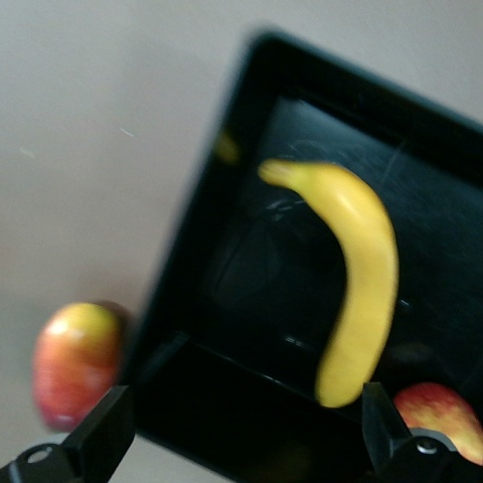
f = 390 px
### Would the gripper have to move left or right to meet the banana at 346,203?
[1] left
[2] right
[2] right

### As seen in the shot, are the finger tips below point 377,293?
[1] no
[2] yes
[2] yes

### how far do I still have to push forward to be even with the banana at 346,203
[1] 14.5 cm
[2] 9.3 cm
[2] 9.3 cm

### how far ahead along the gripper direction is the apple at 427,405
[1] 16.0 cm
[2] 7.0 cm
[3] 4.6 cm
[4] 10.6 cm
[4] 10.6 cm

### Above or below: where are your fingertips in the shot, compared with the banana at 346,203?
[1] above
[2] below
[2] below

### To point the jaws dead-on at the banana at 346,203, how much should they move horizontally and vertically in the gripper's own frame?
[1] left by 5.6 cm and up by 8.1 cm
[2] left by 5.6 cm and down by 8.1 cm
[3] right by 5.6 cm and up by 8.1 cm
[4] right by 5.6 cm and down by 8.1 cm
[3] right by 5.6 cm and up by 8.1 cm

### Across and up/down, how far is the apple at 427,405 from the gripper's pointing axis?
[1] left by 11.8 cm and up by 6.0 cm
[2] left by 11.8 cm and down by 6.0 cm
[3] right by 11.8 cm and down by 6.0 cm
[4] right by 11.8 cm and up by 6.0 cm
[3] right by 11.8 cm and down by 6.0 cm

